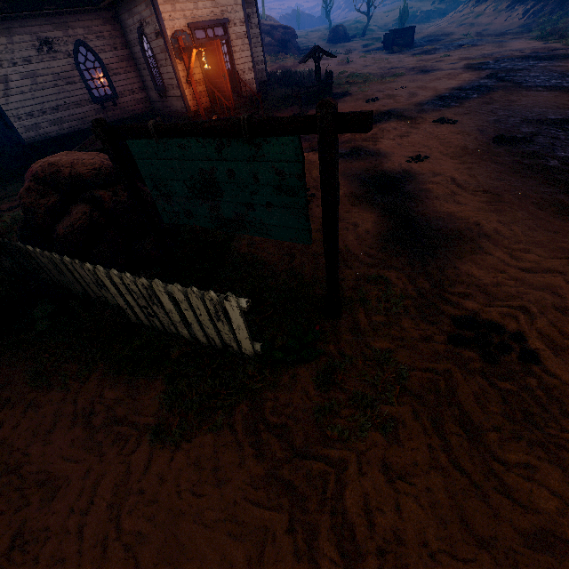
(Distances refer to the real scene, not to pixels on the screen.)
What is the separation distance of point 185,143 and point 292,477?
3.43 metres

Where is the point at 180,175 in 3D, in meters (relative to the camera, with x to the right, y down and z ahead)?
(-1.26, -1.32, 3.45)

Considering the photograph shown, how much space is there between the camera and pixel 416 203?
218 inches

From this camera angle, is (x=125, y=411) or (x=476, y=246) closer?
(x=125, y=411)

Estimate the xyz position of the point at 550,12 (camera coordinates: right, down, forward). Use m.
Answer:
(25.61, -26.12, 27.36)

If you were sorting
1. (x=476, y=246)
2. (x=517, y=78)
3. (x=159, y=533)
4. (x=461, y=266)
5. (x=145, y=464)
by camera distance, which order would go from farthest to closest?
(x=517, y=78)
(x=476, y=246)
(x=461, y=266)
(x=145, y=464)
(x=159, y=533)

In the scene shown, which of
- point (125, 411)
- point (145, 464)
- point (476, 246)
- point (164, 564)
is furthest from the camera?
point (476, 246)

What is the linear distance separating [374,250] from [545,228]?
2.64 meters

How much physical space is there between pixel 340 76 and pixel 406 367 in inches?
958

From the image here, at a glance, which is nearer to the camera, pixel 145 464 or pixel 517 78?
pixel 145 464

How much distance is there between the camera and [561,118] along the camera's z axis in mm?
7996

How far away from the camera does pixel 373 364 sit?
309cm

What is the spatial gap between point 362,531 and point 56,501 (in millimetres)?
2642

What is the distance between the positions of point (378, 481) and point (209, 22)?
51.7 feet

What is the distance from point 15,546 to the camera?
2.33 meters

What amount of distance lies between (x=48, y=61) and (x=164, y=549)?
17.3 metres

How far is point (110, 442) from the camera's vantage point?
2859 mm

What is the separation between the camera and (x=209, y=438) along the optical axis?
273 centimetres

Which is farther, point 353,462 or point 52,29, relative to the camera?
point 52,29

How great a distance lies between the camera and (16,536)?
7.85 feet

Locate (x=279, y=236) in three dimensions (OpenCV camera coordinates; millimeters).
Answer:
(-57, -559, 3342)

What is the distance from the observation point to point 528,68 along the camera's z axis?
13617 millimetres

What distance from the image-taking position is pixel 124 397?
10.6 ft
